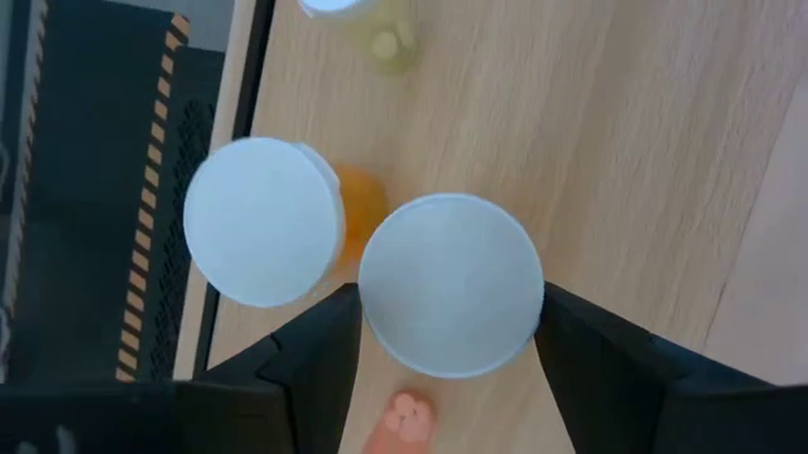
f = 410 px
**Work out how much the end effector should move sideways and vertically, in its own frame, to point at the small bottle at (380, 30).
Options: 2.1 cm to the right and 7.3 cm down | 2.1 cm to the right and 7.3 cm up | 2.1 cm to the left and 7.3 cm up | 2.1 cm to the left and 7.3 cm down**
2.1 cm to the left and 7.3 cm up

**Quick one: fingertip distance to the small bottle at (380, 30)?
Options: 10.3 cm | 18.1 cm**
10.3 cm

